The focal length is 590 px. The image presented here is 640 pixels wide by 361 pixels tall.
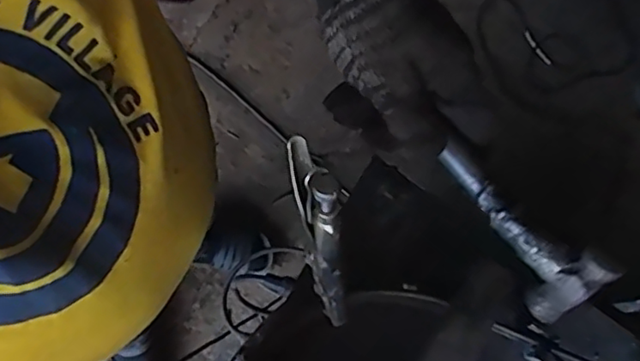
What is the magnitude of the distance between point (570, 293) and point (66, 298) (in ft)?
0.86

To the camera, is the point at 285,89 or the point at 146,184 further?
the point at 285,89

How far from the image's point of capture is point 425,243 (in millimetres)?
468

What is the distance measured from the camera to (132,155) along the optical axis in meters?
0.28

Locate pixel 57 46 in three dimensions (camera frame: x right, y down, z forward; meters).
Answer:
(-0.110, -0.056, 0.245)

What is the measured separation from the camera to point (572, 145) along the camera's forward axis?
4.707ft

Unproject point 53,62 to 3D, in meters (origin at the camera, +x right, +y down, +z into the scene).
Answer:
(-0.112, -0.050, 0.247)

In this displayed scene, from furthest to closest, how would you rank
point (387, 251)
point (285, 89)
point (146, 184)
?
point (285, 89) → point (387, 251) → point (146, 184)

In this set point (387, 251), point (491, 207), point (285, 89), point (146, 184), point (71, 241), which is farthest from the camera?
point (285, 89)

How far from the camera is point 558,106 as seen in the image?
1479 mm

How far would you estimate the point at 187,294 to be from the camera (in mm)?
1237

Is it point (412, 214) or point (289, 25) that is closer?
point (412, 214)

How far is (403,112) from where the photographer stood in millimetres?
344

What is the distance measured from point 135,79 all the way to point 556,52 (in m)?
1.49

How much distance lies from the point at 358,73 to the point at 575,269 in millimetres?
162

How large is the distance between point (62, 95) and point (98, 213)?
56 mm

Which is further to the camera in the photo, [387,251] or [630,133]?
[630,133]

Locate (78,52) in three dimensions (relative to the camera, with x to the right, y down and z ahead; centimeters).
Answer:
(-10.5, -5.6, 25.7)

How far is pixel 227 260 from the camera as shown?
1226 mm

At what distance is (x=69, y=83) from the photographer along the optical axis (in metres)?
0.26

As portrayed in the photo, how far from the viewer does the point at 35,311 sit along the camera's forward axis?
0.884ft

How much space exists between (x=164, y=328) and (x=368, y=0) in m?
1.00

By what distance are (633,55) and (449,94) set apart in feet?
4.30
